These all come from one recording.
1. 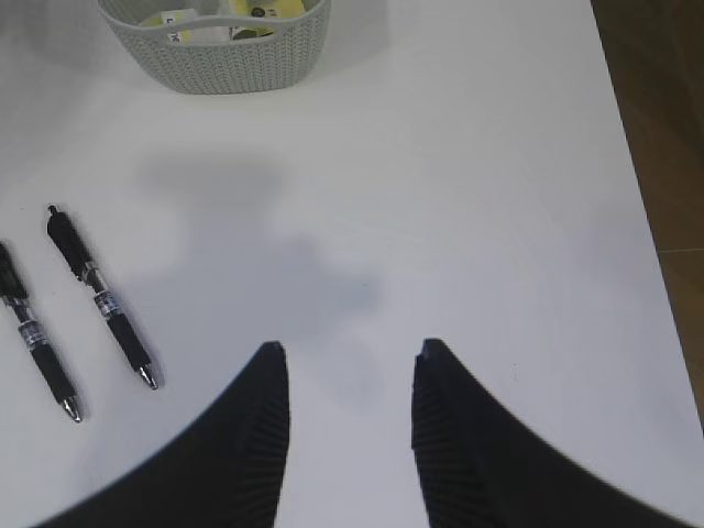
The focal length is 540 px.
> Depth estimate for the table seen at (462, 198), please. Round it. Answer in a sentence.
The table seen at (462, 198) sits 40 centimetres from the camera.
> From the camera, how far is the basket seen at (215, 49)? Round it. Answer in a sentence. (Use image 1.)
The basket seen at (215, 49) appears at a camera distance of 34 centimetres.
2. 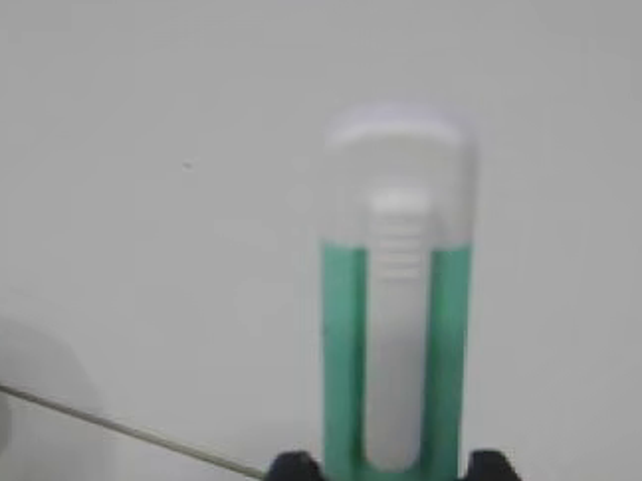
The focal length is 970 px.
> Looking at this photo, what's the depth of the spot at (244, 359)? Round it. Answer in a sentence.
The spot at (244, 359) lies at roughly 42 centimetres from the camera.
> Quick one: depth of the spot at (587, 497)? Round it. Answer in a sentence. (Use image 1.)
The distance between the lens and the spot at (587, 497) is 6 centimetres.
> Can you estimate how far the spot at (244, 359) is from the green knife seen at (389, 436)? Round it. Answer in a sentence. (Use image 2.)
As the crow flies, the green knife seen at (389, 436) to the spot at (244, 359) is 33 centimetres.
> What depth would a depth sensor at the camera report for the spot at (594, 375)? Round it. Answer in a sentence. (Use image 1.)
The camera is separated from the spot at (594, 375) by 37 centimetres.
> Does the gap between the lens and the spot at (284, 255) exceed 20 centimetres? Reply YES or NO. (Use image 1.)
YES
